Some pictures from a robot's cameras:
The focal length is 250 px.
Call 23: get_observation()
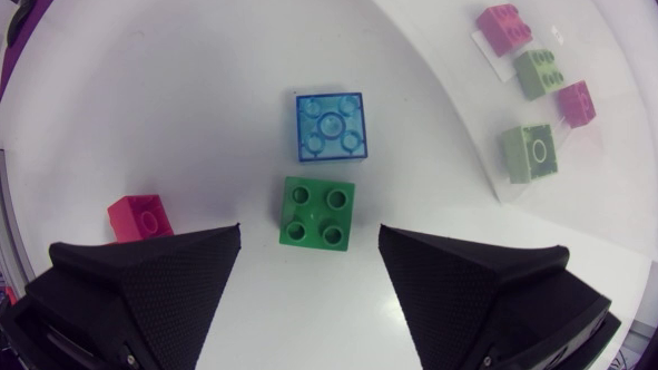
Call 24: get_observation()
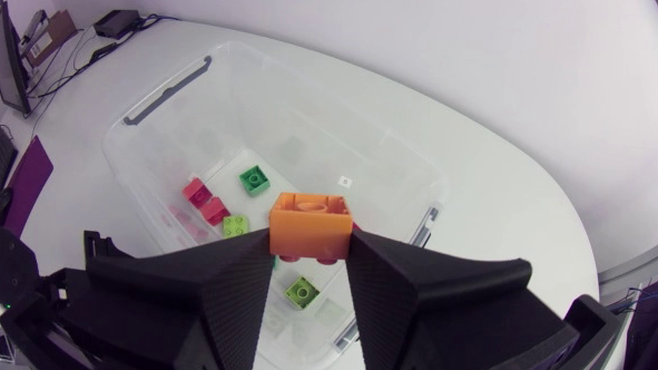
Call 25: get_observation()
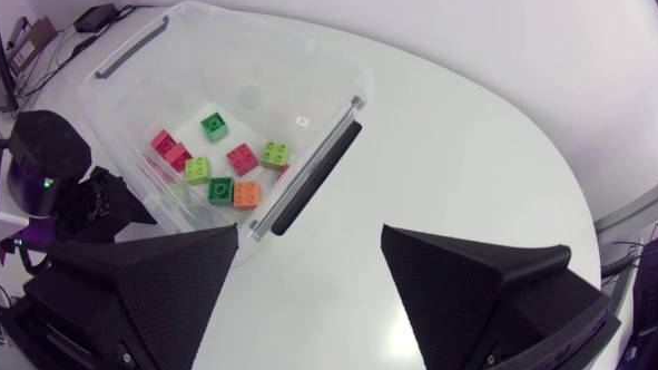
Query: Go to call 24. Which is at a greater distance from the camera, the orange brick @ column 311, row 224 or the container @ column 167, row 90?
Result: The container
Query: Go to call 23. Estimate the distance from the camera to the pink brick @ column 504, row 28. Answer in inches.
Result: Approx. 4.4 inches
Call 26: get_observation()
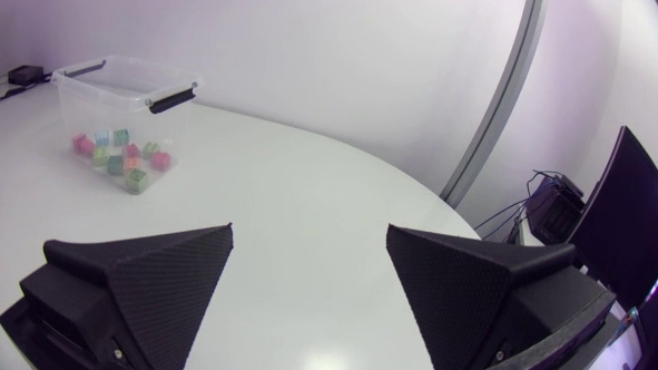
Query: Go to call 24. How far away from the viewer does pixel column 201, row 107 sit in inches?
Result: Approx. 10.5 inches
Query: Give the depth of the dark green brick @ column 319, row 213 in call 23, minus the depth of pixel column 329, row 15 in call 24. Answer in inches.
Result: -12.5 inches
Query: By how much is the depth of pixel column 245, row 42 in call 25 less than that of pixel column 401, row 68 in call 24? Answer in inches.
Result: 9.5 inches
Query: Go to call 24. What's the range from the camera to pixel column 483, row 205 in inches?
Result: Approx. 15.0 inches
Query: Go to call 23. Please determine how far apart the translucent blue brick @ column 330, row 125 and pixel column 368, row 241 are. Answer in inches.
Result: Approx. 2.5 inches
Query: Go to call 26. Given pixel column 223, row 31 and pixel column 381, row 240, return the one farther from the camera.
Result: Pixel column 223, row 31
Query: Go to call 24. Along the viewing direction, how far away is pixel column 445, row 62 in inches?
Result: Approx. 16.1 inches
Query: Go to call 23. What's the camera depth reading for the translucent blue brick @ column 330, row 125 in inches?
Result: Approx. 4.5 inches
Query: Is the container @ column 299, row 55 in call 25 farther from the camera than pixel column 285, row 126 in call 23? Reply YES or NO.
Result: YES
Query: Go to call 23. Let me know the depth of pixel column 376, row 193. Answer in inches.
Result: Approx. 5.2 inches
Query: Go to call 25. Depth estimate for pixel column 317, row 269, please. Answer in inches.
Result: Approx. 11.6 inches
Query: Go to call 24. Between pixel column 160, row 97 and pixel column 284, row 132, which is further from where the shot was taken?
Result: Pixel column 284, row 132
